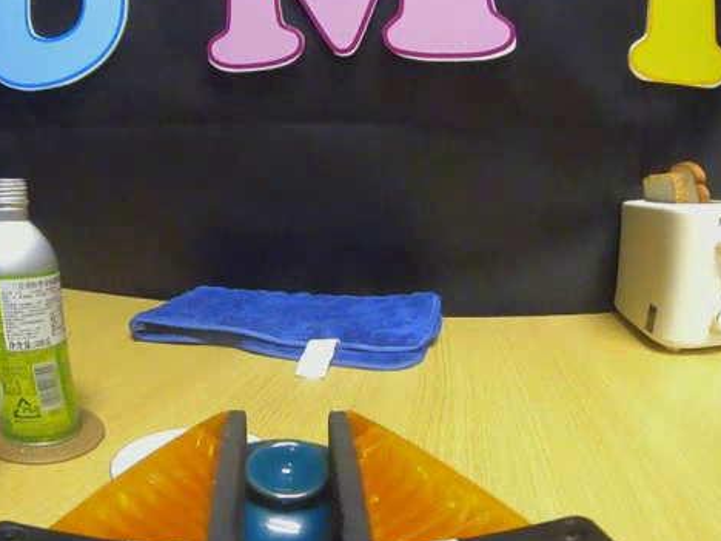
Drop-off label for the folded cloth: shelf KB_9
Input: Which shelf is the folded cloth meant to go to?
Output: The folded cloth should go to shelf KB_9.
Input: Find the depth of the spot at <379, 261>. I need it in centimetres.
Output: 61.8 cm
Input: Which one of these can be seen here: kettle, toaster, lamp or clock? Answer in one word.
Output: Toaster
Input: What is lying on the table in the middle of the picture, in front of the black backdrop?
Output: It is a folded blue cloth with a white tag.
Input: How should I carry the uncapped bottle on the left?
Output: Keep it upright
